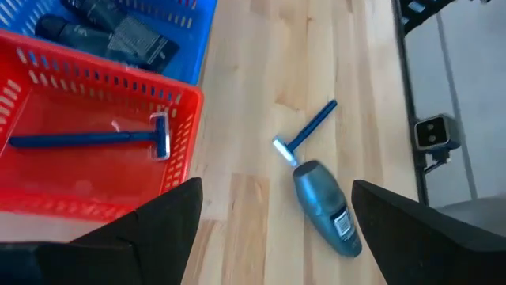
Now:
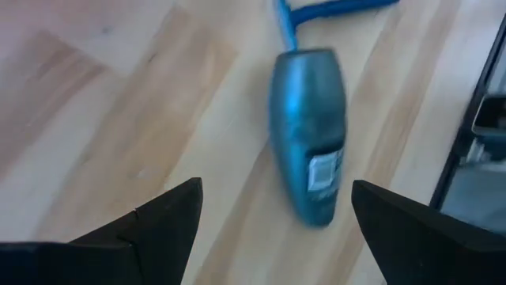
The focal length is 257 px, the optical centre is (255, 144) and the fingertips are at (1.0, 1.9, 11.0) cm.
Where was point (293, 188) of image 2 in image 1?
[331, 239]
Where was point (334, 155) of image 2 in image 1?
[345, 212]
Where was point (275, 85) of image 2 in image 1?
[298, 190]
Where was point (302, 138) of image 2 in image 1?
[324, 212]
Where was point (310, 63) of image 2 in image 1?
[310, 175]
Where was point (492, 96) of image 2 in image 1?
[419, 122]
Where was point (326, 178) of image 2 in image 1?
[347, 226]
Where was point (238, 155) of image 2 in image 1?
[293, 235]
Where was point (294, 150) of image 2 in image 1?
[323, 220]
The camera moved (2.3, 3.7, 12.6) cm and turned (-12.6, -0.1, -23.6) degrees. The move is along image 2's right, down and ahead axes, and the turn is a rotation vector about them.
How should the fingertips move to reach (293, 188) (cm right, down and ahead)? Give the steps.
In image 1: (331, 239)
Lens distortion: small, but the parallax is too slight for a reliable depth
Estimated depth ≈ 15.8 cm
Right of the camera = (x − centre x) × depth / focal length = (293 − 255) × 15.8 / 257 = 2.3 cm
Down from the camera = (y − centre y) × depth / focal length = (188 − 144) × 15.8 / 257 = 2.7 cm
From the fingertips = (right, down, depth) − fingertips = (2.3, 2.7, 15.8) − (1.0, 1.9, 11.0) = (1.3, 0.8, 4.8) cm
Is that point where the fingertips would close? no
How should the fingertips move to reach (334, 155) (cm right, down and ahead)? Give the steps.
In image 1: (345, 212)
Lens distortion: small
Corrected for the turn = (345, 212) rotated by (12.6, 0.1, 23.6) degrees = (319, 184)
Parallax in y = 184 − 155 = 29 px
Pixels from centre = 184 − 144 = 40 px
Depth = (focal length × move down − pixels from centre × move ahead) / parallax = (257 × 3.7 − 40 × 12.6) / 29 = (950.9 − 504) / 29 = 446.9 / 29 = 15.4 cm
Right of the camera = (x − centre x) × depth / focal length = (334 − 255) × 15.4 / 257 = 4.7 cm
Down from the camera = (y − centre y) × depth / focal length = (155 − 144) × 15.4 / 257 = 0.7 cm
From the fingertips = (right, down, depth) − fingertips = (4.7, 0.7, 15.4) − (1.0, 1.9, 11.0) = (3.7, -1.2, 4.4) cm
Is that point where the fingertips would close? no
